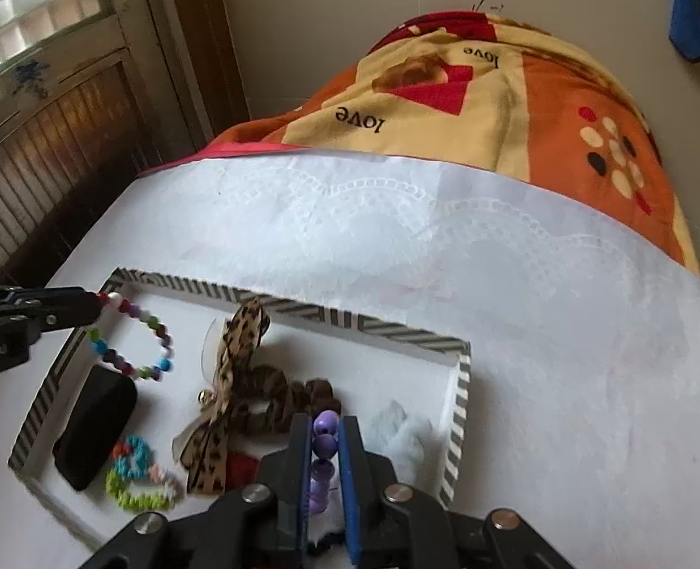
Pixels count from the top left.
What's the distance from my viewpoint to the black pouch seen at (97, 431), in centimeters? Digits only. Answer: 19.2
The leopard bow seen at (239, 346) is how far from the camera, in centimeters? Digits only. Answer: 23.0
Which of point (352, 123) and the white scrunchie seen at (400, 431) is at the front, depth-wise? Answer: white scrunchie seen at (400, 431)
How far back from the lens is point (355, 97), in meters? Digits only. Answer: 0.373
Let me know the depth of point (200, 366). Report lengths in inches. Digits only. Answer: 10.1
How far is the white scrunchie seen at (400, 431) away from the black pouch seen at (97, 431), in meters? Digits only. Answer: 0.221
